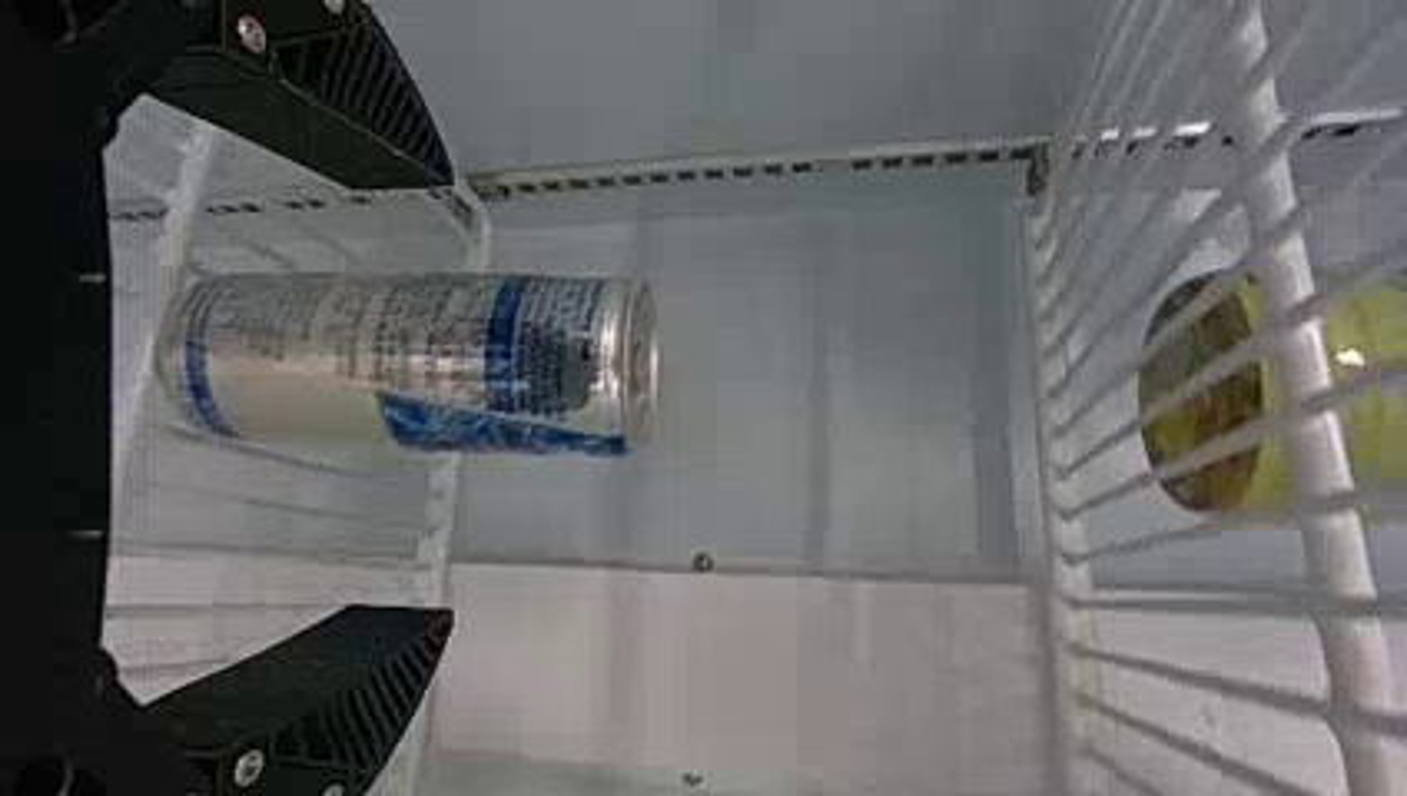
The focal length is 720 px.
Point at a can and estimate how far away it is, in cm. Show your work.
Location: (426, 363)
Opposite edges: (403, 445), (410, 276)
Apparent size = √((410 − 403)² + (445 − 276)²) = 169 px
Physical size ≈ 4.7 cm
Distance from the camera = focal length × physical size ÷ apparent size = 720 × 4.7 ÷ 169 = 20.0 cm
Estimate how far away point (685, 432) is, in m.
0.36
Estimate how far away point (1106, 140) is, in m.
0.27
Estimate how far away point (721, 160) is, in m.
0.34
